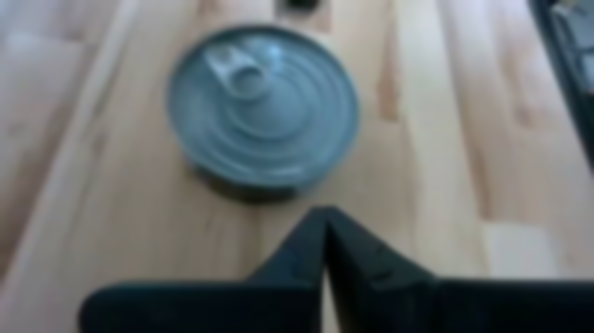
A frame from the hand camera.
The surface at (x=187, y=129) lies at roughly 130 mm from the camera.
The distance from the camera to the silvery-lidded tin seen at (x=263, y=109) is 136 mm.
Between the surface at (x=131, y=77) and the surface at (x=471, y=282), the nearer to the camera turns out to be the surface at (x=471, y=282).
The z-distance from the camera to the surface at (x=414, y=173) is 174 mm.
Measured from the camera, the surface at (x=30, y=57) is 156 mm away.
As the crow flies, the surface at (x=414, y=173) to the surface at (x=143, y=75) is 163 mm.
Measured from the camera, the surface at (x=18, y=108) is 144 mm away.
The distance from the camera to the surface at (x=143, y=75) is 165 mm.
